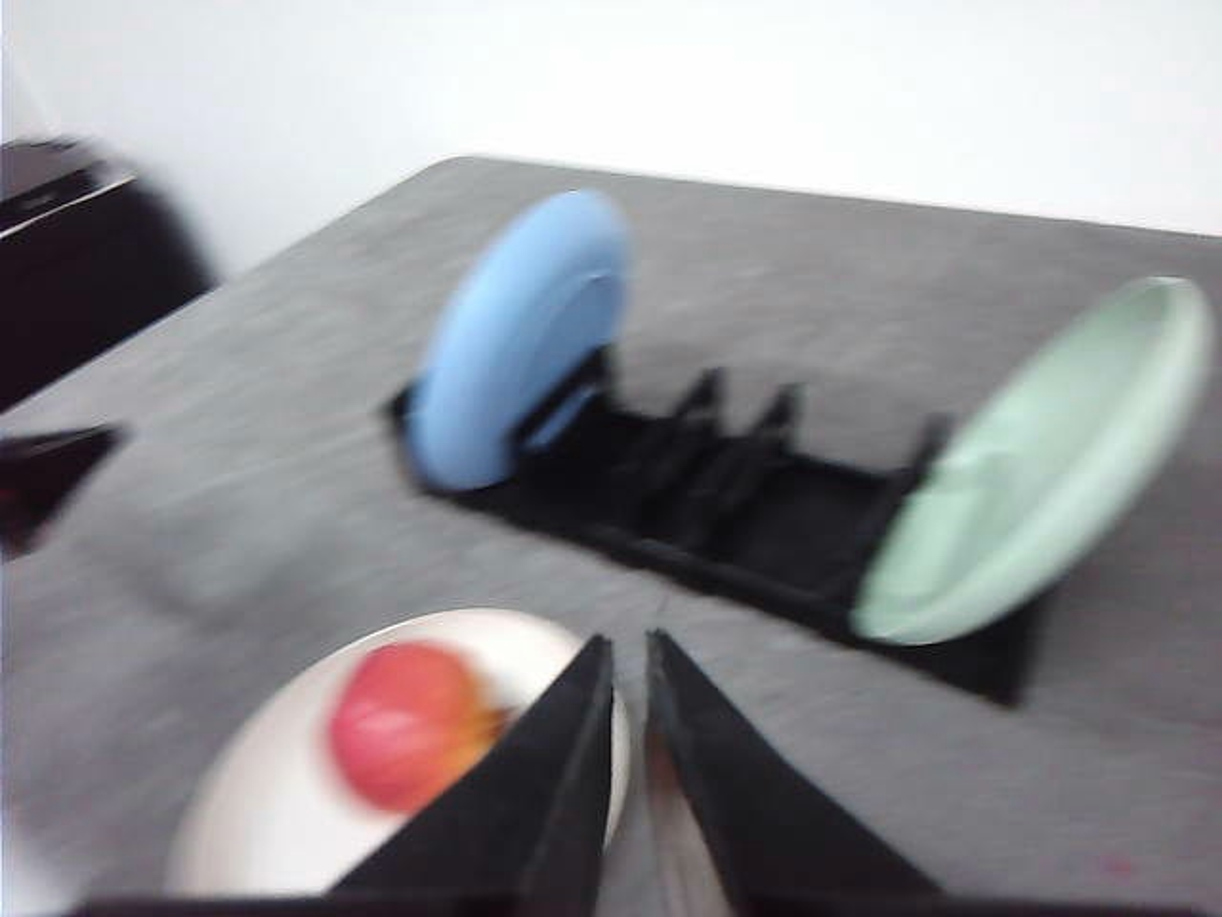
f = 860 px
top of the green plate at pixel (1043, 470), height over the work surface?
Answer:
It reaches 17.4 centimeters.
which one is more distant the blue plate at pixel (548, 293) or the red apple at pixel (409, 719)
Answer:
Looks like the blue plate.
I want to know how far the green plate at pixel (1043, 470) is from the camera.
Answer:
Around 43.0 centimeters.
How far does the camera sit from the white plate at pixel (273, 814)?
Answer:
Close to 41.8 centimeters.
